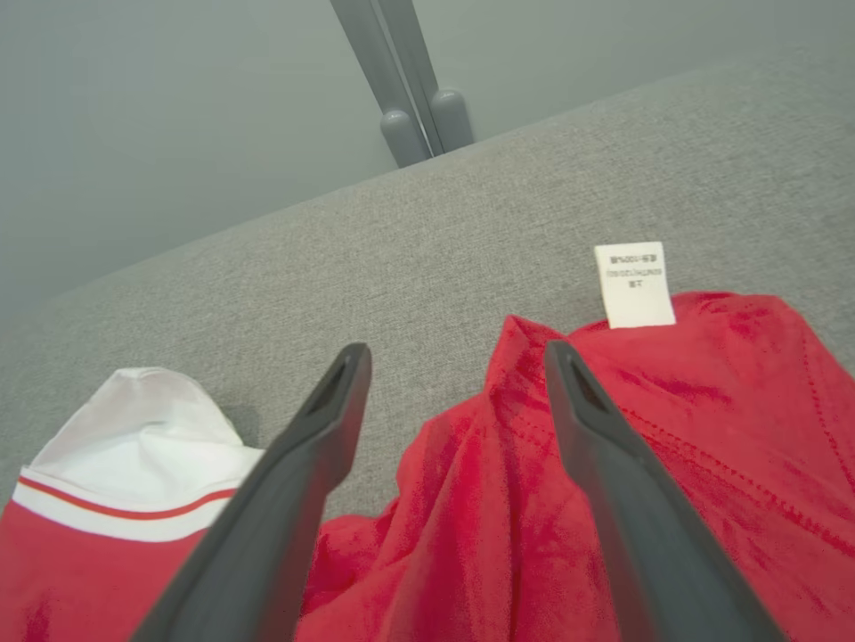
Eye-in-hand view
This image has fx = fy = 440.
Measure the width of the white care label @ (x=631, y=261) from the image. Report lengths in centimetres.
~2.5 cm
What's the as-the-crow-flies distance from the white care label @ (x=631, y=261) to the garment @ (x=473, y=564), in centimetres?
~11.6 cm
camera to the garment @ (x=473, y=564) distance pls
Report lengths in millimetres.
~120 mm
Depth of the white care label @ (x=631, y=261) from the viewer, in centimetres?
~16.1 cm
